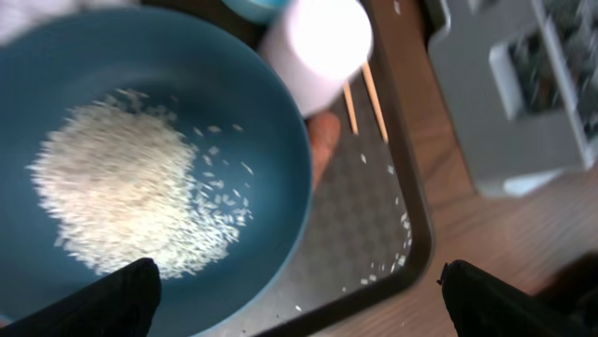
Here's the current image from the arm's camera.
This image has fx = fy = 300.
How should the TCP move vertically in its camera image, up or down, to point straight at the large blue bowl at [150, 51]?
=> Up.
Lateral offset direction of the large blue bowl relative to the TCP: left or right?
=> Left.
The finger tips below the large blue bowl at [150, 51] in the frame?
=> Yes.
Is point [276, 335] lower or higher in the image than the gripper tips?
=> Lower.
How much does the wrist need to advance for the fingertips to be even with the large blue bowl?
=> 152 millimeters.
